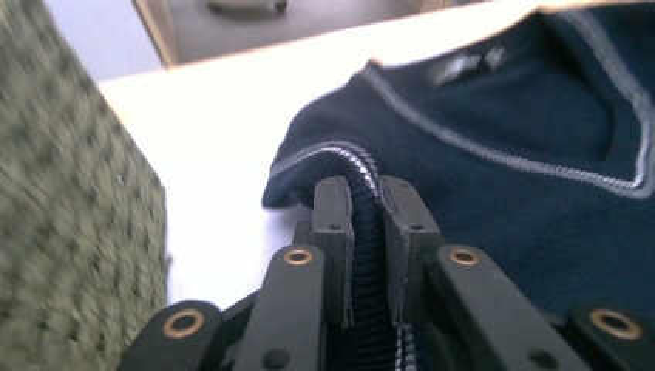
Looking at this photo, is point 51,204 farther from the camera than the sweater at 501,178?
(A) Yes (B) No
B

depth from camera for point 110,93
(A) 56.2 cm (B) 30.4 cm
B

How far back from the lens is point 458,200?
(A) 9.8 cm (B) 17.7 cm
B

